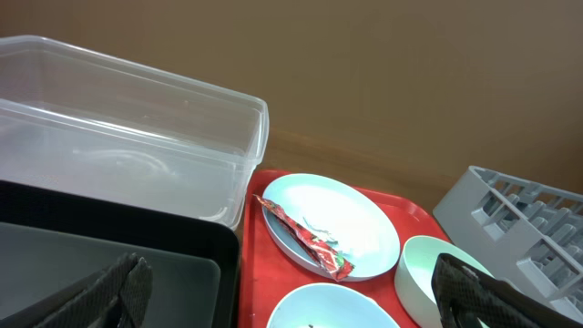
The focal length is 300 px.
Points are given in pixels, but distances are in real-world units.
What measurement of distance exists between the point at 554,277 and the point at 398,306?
18.5 cm

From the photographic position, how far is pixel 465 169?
0.677 meters

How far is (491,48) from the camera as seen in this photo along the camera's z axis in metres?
0.545

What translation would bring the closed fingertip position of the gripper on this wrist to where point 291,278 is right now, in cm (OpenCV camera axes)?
(0.1, 8.3, 20.9)

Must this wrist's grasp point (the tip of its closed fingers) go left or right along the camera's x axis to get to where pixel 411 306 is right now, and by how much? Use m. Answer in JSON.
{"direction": "right", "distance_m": 0.122}

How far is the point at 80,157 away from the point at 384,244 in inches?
14.75

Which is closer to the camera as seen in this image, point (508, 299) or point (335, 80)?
point (508, 299)

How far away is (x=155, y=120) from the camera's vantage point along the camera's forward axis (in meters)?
0.428

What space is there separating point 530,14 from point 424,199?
0.377m

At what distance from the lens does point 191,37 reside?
0.512 metres

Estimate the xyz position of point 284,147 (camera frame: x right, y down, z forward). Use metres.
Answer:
(-0.014, -0.033, 0.542)

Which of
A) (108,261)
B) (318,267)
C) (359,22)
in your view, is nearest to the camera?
(108,261)

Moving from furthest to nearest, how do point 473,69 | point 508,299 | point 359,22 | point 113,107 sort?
point 473,69 → point 359,22 → point 113,107 → point 508,299

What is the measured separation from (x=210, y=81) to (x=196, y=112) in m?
0.153

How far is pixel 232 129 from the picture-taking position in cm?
43.9

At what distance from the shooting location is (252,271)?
296 millimetres

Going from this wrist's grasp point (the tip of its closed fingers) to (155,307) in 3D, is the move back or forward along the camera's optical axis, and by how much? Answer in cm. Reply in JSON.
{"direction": "forward", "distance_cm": 14.2}

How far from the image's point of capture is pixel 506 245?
14.92 inches

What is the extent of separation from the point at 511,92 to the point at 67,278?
2.476ft

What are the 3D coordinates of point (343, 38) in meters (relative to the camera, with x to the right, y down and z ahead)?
(0.092, -0.225, 0.524)

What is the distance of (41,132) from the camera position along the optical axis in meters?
0.292

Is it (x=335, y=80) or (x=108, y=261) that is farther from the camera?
(x=335, y=80)

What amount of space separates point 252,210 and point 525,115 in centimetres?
61.7

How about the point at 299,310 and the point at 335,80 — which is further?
the point at 335,80

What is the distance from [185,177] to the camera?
0.312 meters

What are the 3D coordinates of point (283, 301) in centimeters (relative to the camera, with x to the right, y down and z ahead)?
(-0.6, 10.2, 22.2)

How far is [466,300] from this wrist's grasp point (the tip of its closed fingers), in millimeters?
50
